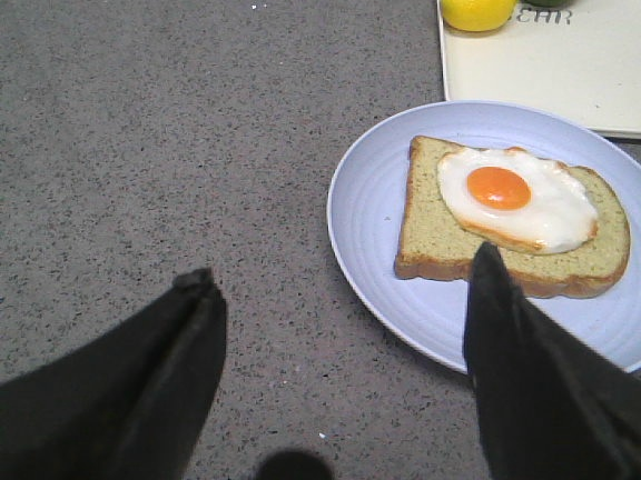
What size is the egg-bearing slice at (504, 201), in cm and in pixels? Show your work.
Actual size ≈ 9.1 cm
Endpoints: (443, 201), (588, 201)
Size in pixels = 588 - 443 = 145 px
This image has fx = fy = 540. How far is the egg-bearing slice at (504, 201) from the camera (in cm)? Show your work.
Distance from the camera = focal length * actual size / size in pixels = 540 * 9.1 / 145 = 33.9 cm
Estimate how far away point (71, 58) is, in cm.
48.9
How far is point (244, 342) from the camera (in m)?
0.31
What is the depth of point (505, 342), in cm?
9.6
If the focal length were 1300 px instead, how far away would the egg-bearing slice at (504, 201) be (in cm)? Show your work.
Distance from the camera = focal length * actual size / size in pixels = 1300 * 9.1 / 145 = 81.6 cm
